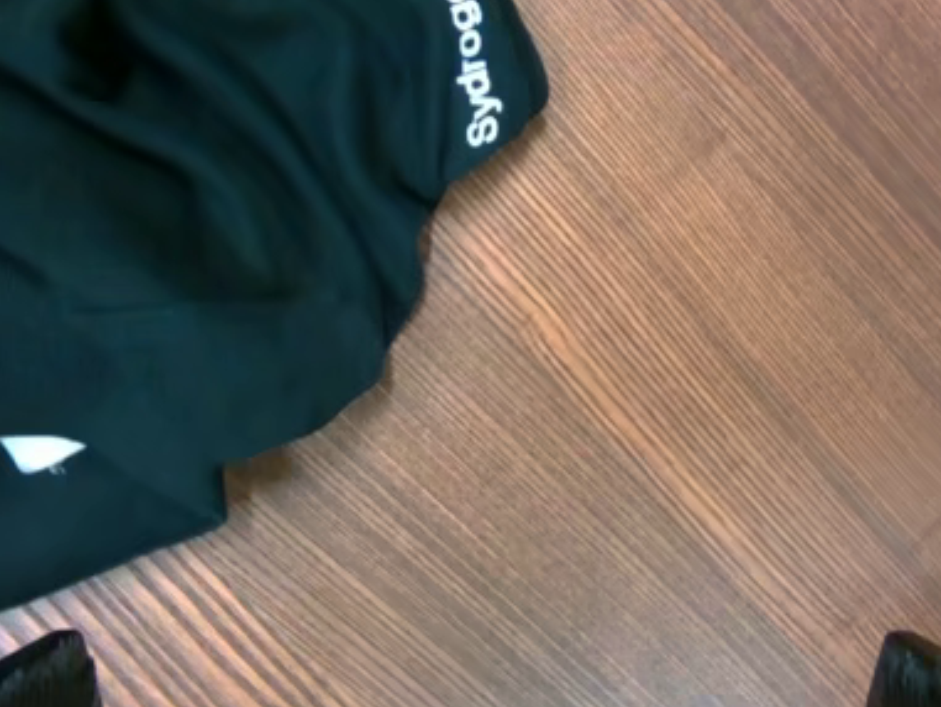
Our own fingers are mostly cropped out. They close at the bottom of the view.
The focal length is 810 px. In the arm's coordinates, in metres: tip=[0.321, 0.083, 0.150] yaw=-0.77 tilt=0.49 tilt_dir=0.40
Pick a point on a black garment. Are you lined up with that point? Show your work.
Black garment: pixel (80, 156)
Where the gripper would land: (380, 493)
Gap right in the image ≈ -0.074 m
Gap up in the image ≈ 0.087 m
Image right, in the arm's axes = (cos(yaw), sin(yaw)) = (cos(-0.77), sin(-0.77)) = (0.718, -0.696)
Image up, in the arm's axes = (-sin(yaw), cos(yaw)) = (0.696, 0.718)
Move = gap right · image right + gap up · image up = -0.074 · (0.718, -0.696) + 0.087 · (0.696, 0.718) = (0.007, 0.114) m
New position = tip + move = (0.321, 0.083) + (0.007, 0.114) = (0.328, 0.197) m
Distance to move = √(0.007² + 0.114²) = 0.114 m
Lined up (within 0.02 m)? 0.114 ≥ 0.02, so no
